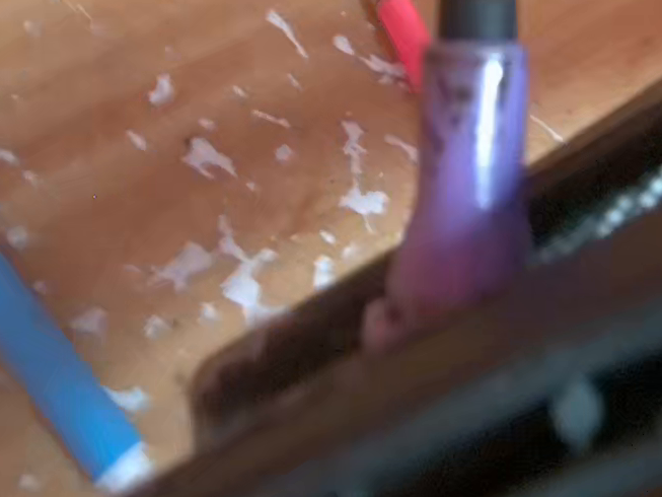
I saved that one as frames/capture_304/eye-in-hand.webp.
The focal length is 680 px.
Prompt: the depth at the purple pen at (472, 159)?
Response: 57 millimeters

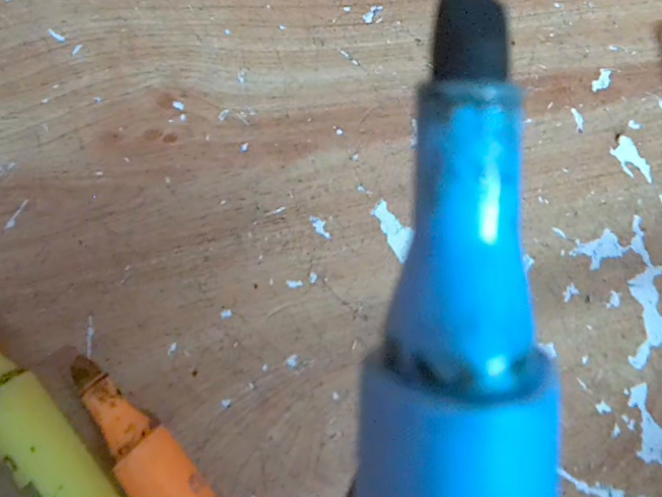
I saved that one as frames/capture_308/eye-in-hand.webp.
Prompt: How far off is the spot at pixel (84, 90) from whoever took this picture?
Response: 218 millimeters

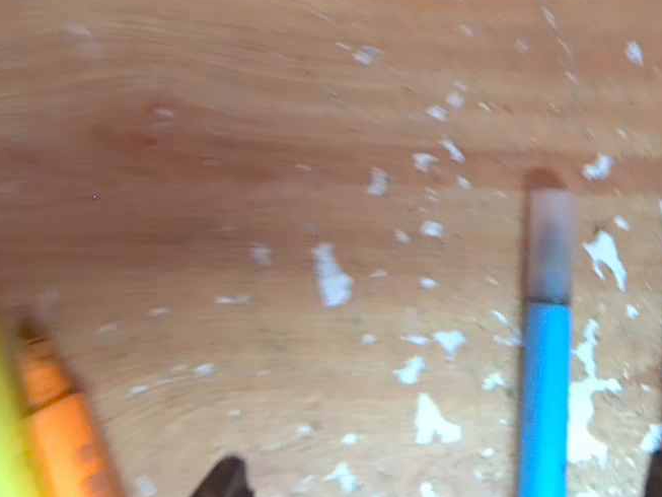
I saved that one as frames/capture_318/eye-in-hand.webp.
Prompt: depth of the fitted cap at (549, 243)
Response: 225 millimeters

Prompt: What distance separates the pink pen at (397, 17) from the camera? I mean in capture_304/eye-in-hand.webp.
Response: 270 millimeters

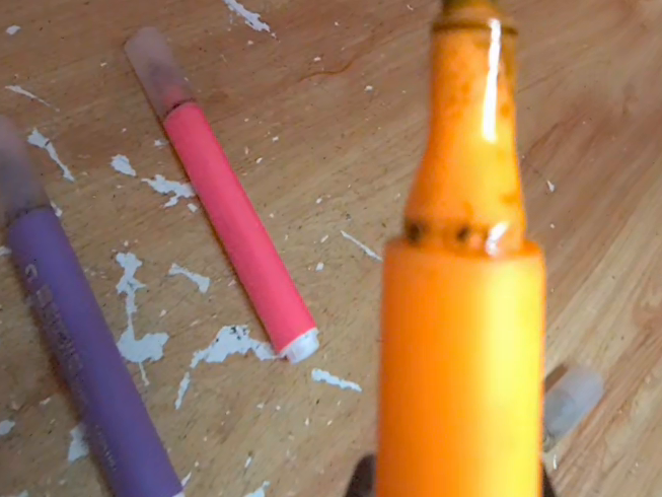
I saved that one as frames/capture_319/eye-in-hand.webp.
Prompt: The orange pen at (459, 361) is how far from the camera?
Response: 60 millimeters

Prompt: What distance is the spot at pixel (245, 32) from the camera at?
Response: 305 millimeters

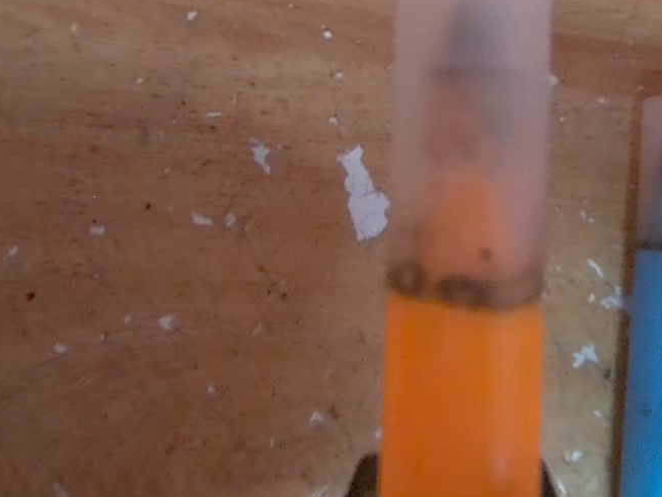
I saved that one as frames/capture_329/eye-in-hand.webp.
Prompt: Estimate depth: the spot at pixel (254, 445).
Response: 158 millimeters

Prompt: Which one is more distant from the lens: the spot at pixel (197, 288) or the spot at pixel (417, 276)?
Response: the spot at pixel (197, 288)

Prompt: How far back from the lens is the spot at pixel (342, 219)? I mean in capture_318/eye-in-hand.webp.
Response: 240 millimeters

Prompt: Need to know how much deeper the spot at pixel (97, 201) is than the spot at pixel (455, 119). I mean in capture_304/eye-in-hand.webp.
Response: 191 millimeters

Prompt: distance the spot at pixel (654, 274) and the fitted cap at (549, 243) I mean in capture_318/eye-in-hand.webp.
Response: 43 millimeters

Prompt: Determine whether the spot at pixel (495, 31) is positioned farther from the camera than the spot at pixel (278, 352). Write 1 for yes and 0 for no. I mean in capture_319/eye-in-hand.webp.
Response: 0

